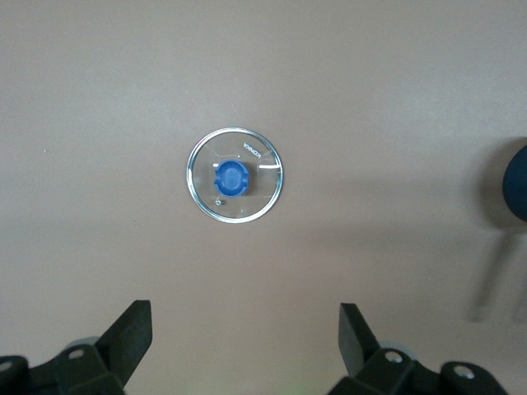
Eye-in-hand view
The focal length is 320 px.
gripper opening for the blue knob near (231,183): 5.3 centimeters
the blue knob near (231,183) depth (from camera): 52.8 centimeters
